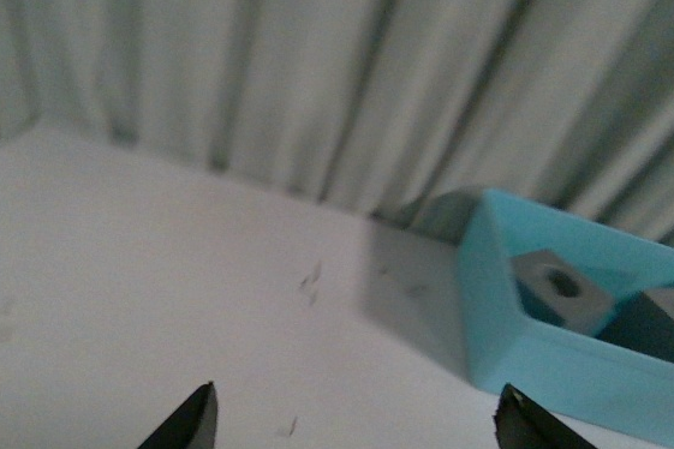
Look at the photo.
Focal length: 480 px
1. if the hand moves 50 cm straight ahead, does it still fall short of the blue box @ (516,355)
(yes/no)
No.
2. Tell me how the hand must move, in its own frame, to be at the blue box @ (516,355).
6.9 in to the right / 7.5 in down / 9.9 in forward.
